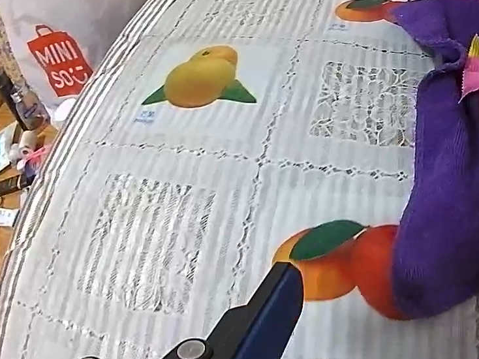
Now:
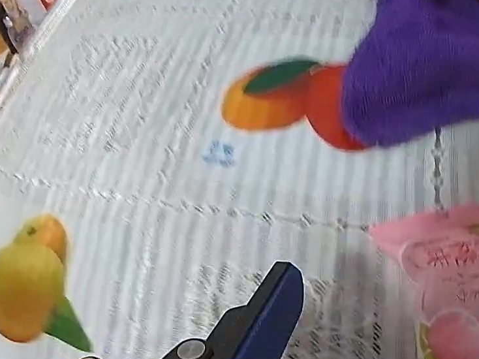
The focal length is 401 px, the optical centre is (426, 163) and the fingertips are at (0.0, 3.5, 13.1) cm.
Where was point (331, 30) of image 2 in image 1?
[368, 185]
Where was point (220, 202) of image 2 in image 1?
out of view
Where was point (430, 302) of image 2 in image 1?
out of view
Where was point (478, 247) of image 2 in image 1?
out of view
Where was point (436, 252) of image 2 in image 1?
out of view
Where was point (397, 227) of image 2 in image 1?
out of view
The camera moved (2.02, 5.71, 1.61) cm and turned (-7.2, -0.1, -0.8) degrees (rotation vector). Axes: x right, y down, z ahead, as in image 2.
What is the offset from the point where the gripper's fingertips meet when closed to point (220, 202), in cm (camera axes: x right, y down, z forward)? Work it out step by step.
In image 1: out of view, so can't triangulate
Estimated depth ≈ 15.0 cm
Right of the camera ≈ -8.5 cm
Down from the camera ≈ 1.6 cm
Offset = (right, down, depth) - fingertips = (-8.5, 1.6, 15.0) - (0.0, 3.5, 13.1) = (-8.5, -1.9, 1.9) cm
Between the fingers? no
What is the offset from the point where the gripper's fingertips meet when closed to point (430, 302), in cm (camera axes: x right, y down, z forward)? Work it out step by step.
In image 1: out of view, so can't triangulate
Estimated depth ≈ 12.7 cm
Right of the camera ≈ 0.2 cm
Down from the camera ≈ 4.6 cm
Offset = (right, down, depth) - fingertips = (0.2, 4.6, 12.7) - (0.0, 3.5, 13.1) = (0.2, 1.1, -0.4) cm
Between the fingers? yes
